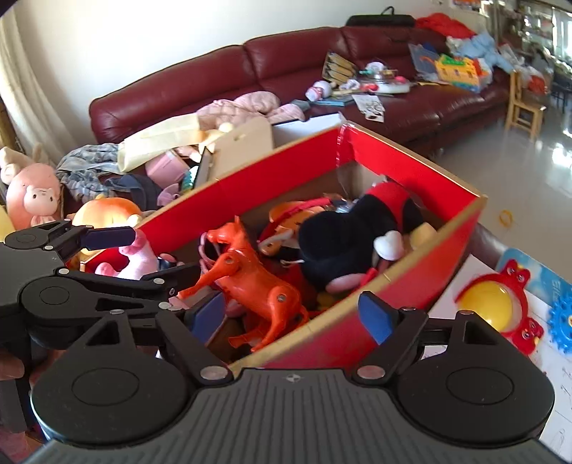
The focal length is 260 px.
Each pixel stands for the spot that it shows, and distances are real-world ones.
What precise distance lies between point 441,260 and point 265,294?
0.209 metres

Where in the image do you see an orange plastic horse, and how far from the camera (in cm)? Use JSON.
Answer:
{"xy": [254, 282], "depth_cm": 27.9}

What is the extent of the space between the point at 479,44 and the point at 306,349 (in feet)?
9.177

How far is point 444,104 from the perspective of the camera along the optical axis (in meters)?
1.326

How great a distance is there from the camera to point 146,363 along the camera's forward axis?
0.053m

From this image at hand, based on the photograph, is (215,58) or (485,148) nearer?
(215,58)

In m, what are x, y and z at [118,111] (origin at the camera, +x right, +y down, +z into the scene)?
(-0.876, -0.599, 1.024)

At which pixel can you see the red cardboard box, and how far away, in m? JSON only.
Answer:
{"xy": [286, 161], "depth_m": 0.413}

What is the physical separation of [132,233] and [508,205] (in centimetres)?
171.9

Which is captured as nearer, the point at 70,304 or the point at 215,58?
the point at 70,304

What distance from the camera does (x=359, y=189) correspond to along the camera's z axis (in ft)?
1.579

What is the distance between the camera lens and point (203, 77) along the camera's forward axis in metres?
1.172

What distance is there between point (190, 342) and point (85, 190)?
92.7 cm

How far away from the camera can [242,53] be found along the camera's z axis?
1.250 m

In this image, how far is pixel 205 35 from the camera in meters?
1.211

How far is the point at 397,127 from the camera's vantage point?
3.754ft

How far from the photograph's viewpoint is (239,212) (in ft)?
1.374

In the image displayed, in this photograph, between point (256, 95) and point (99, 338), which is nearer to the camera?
point (99, 338)

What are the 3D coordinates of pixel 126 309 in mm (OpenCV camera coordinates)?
(-83, 39, 109)
